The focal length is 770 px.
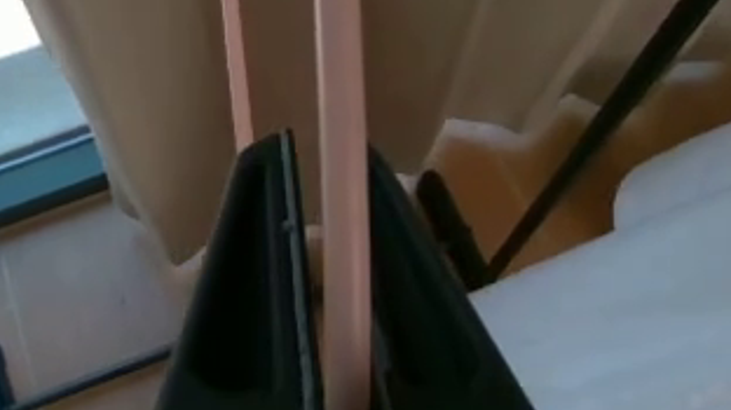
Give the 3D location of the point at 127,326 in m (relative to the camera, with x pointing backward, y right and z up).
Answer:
(-1.179, -0.378, -0.194)

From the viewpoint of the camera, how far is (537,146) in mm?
1360

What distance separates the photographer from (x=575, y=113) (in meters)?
1.372

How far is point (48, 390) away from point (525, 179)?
2.775 ft

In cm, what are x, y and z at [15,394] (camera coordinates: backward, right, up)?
(-112.0, -54.0, -29.5)

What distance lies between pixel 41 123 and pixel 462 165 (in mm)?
724

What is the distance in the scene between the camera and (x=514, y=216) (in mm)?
1307

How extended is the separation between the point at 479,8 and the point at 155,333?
0.682 m

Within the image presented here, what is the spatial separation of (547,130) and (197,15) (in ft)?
2.497

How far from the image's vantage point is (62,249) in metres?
1.226

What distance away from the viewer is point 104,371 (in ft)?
3.732

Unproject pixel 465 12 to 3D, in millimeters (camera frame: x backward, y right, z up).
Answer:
(-921, 113, 225)

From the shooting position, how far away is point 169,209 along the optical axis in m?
1.030

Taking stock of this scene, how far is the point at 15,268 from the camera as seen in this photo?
120.6 centimetres

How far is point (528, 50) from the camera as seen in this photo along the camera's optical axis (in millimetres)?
1063

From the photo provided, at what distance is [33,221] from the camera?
1.246 meters
